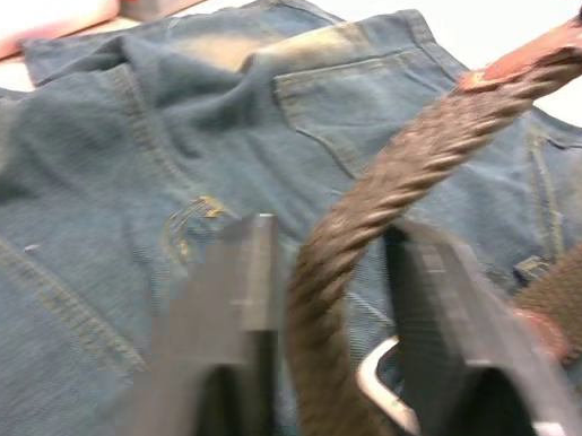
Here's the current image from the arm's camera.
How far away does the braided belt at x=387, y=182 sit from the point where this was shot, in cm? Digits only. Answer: 8.5
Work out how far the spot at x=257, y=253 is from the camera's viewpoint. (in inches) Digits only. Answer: 3.0
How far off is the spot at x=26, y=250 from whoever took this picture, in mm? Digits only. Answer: 215
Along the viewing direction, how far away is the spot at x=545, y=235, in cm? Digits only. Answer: 23.0
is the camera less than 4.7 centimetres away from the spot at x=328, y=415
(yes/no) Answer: no
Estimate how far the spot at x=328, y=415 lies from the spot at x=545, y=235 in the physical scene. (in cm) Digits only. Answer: 19.5
